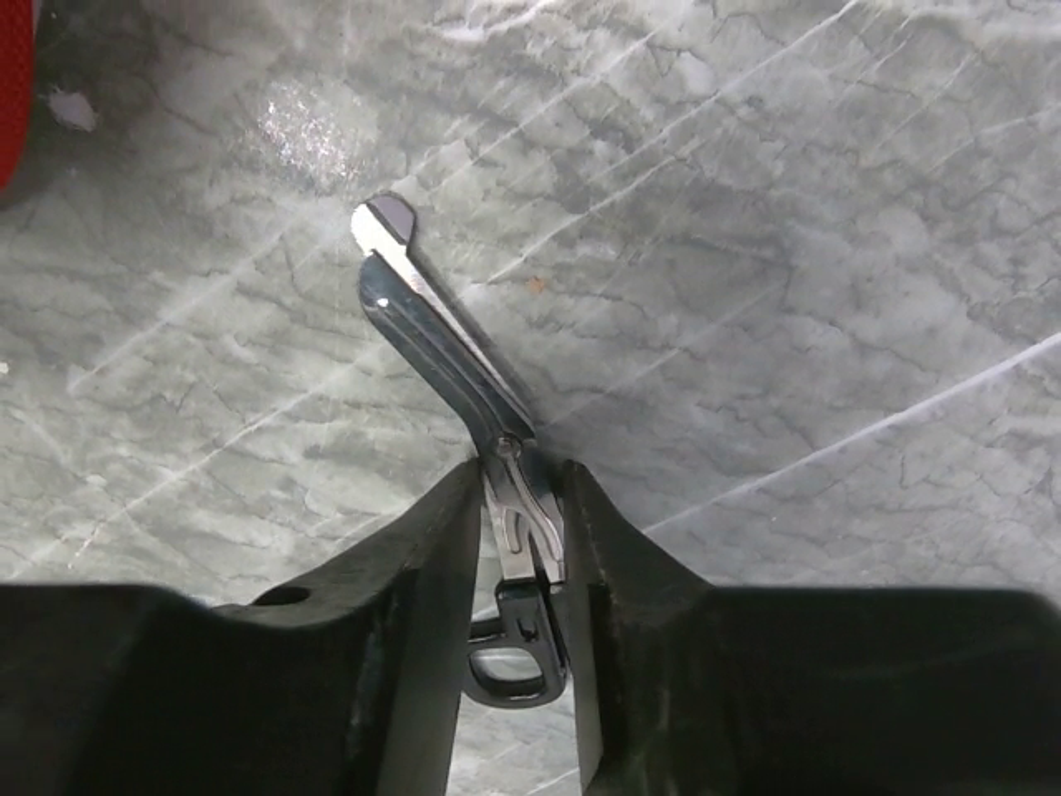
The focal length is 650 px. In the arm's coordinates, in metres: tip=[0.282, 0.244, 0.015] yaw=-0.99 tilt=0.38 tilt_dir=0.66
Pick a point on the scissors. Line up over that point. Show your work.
Scissors: pixel (403, 305)
Going straight down, the gripper lands at: (519, 475)
Error right in the image ≈ -0.022 m
Error up in the image ≈ 0.042 m
Image right, in the arm's axes = (cos(yaw), sin(yaw)) = (cos(-0.99), sin(-0.99)) = (0.549, -0.836)
Image up, in the arm's axes = (-sin(yaw), cos(yaw)) = (0.836, 0.549)
Move = error right · image right + error up · image up = -0.022 · (0.549, -0.836) + 0.042 · (0.836, 0.549) = (0.023, 0.041) m
Goal = tip + move = (0.282, 0.244) + (0.023, 0.041) = (0.305, 0.285) m
Length of the move = √(0.023² + 0.041²) = 0.047 m
Lined up already (within 0.02 m)? 0.047 ≥ 0.02, so no
